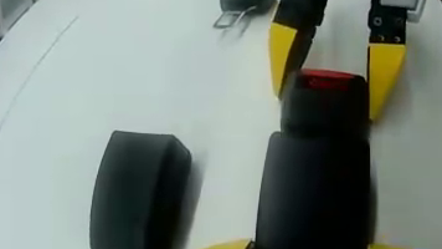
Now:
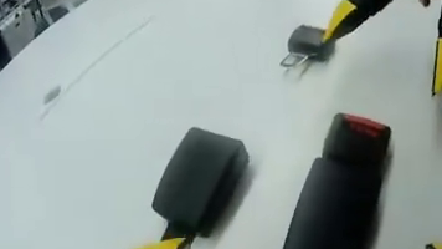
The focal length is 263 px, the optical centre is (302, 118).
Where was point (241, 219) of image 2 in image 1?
[197, 235]
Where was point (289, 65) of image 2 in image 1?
[225, 26]
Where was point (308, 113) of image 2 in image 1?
[255, 78]
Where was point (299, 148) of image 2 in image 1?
[251, 125]
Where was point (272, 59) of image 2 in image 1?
[205, 25]
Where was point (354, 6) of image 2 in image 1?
moved
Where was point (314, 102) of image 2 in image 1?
[260, 63]
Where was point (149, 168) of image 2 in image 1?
[85, 192]
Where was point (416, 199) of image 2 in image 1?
[412, 161]
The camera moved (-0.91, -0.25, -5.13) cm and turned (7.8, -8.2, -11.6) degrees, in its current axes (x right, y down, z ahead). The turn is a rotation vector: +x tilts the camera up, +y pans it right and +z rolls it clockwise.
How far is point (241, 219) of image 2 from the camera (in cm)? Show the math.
Match in image 1: (197, 235)
Lens distortion: too large to triangulate
Depth ≈ 17.7 cm
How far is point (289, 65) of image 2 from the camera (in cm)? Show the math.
Match in image 1: (225, 26)
Lens distortion: too large to triangulate
Depth ≈ 30.7 cm
